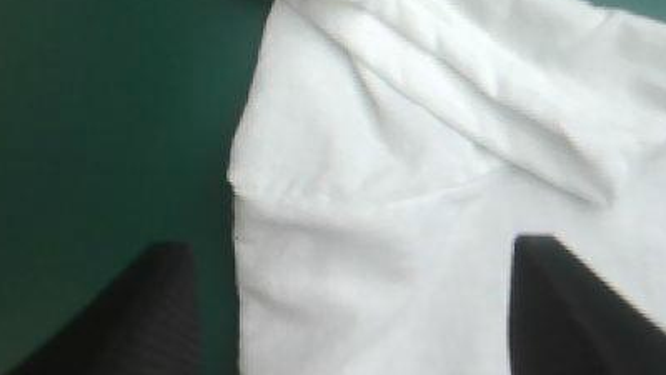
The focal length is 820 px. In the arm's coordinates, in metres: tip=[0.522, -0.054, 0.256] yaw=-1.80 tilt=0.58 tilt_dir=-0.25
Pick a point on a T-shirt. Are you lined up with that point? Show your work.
T-shirt: pixel (447, 105)
Where the gripper would land: (348, 275)
Offset right in the picture ≈ 0.035 m
Offset up in the picture ≈ 0.055 m
Picture right, in the arm's axes = (cos(yaw), sin(yaw)) = (cos(-1.80), sin(-1.80)) = (-0.227, -0.974)
Picture up, in the arm's axes = (-sin(yaw), cos(yaw)) = (0.974, -0.227)
Move = offset right × picture right + offset up × picture up = 0.035 × (-0.227, -0.974) + 0.055 × (0.974, -0.227) = (0.046, -0.047) m
Goal = tip + move = (0.522, -0.054) + (0.046, -0.047) = (0.568, -0.101) m
Length of the move = √(0.046² + (-0.047)²) = 0.066 m
Lined up (within 0.02 m)? 0.066 ≥ 0.02, so no
